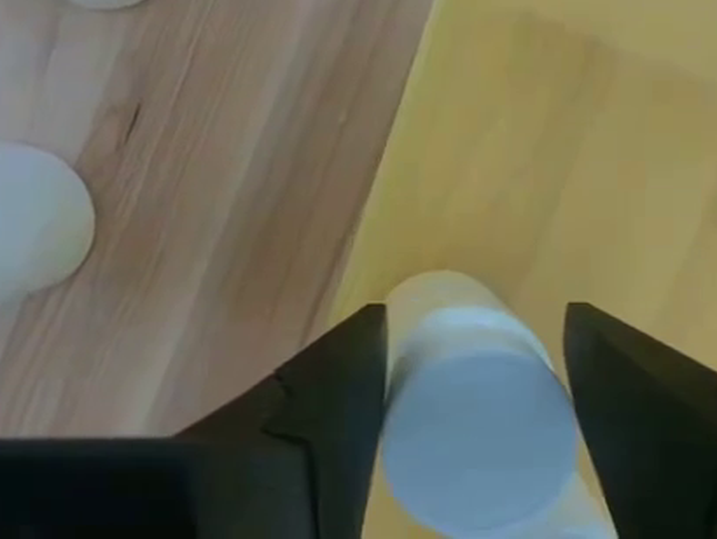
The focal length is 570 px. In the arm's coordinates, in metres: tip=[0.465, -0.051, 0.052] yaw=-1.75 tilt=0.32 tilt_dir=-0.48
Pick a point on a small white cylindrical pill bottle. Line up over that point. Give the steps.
Small white cylindrical pill bottle: at (471, 408)
Spot straight below the gripper: (479, 323)
Offset right in the picture ~ -0.004 m
Offset up in the picture ~ -0.011 m
Picture right, in the arm's axes = (cos(yaw), sin(yaw)) = (cos(-1.75), sin(-1.75)) = (-0.178, -0.984)
Picture up, in the arm's axes = (-sin(yaw), cos(yaw)) = (0.984, -0.178)
Move = offset right * picture right + offset up * picture up = -0.004 * (-0.178, -0.984) + (-0.011) * (0.984, -0.178) = (-0.010, 0.006) m
New position = tip + move = (0.465, -0.051) + (-0.010, 0.006) = (0.455, -0.045) m
Length of the move = sqrt((-0.010)**2 + 0.006**2) = 0.012 m
Lined up to begin with (within 0.02 m)? 0.012 < 0.02, so yes
